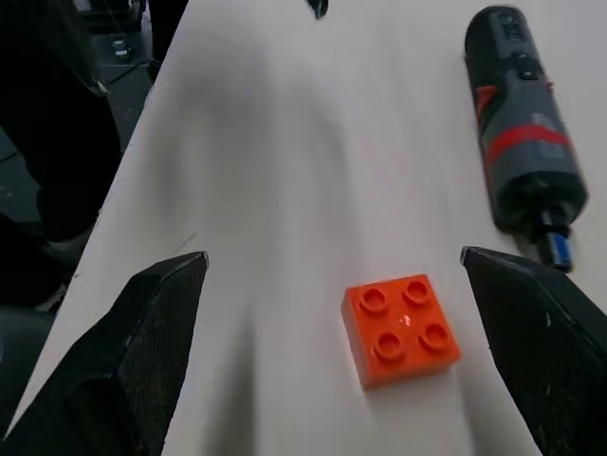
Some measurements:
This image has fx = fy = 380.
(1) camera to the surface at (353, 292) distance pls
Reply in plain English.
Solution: As far as I can tell, the surface at (353, 292) is 134 mm from the camera.
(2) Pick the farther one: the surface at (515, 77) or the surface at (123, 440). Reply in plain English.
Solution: Of the pair the surface at (515, 77) and the surface at (123, 440), the one farther out is the surface at (515, 77).
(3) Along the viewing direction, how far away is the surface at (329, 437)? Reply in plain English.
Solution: The surface at (329, 437) has a depth from the camera of 122 mm.
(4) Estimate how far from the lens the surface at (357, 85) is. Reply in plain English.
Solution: The z-distance from the camera to the surface at (357, 85) is 219 mm.
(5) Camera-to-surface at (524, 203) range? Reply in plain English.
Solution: The distance from the camera to the surface at (524, 203) is 156 mm.
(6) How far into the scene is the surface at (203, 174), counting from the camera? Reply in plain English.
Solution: The distance between the lens and the surface at (203, 174) is 184 mm.
